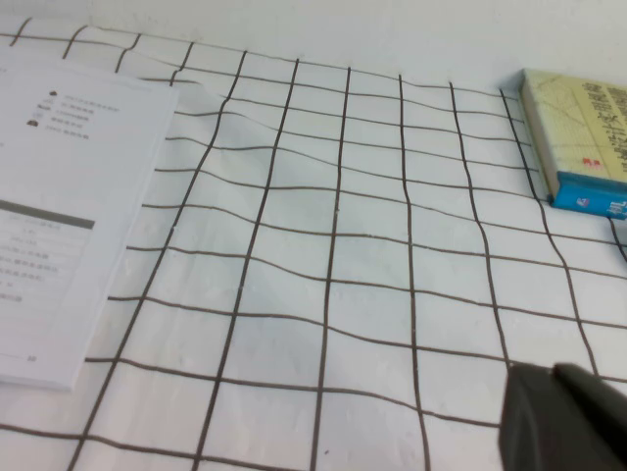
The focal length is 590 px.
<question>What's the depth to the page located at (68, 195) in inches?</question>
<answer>13.7</answer>
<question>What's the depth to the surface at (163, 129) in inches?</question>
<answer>16.8</answer>
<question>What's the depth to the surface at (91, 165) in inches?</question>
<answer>14.8</answer>
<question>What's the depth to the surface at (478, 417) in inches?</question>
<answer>11.2</answer>
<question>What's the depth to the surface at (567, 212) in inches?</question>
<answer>16.5</answer>
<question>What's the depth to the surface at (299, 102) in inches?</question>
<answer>19.2</answer>
